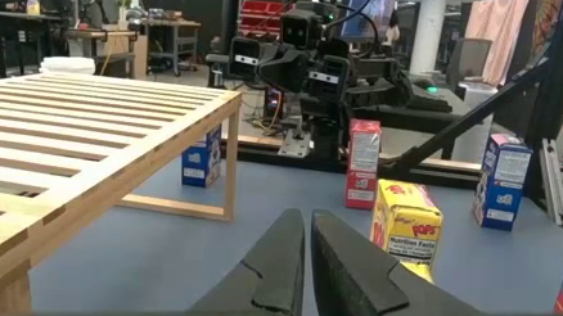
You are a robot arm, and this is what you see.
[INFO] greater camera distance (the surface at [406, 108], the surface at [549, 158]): The surface at [406, 108].
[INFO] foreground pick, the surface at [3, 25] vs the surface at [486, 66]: The surface at [3, 25].
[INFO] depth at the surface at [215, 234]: 509 mm.
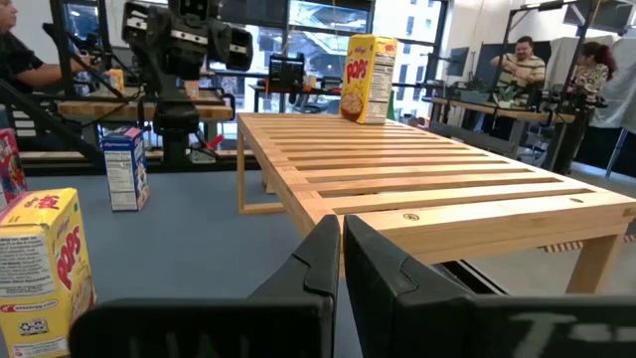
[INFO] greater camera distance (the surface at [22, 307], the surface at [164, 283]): The surface at [164, 283].
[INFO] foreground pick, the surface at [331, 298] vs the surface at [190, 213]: The surface at [331, 298].
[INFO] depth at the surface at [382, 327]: 64 mm.
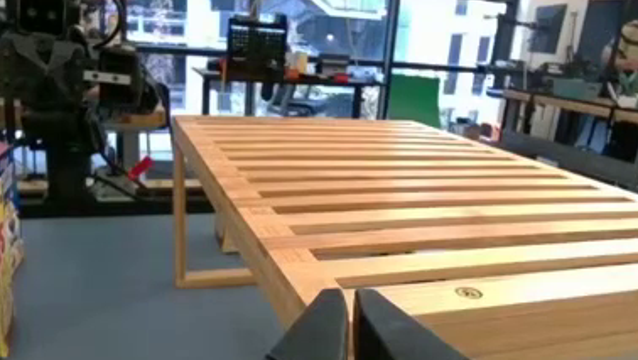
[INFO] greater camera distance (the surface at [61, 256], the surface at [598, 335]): The surface at [61, 256].
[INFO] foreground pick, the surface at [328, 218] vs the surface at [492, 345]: The surface at [492, 345].
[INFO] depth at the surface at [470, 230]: 201 mm.
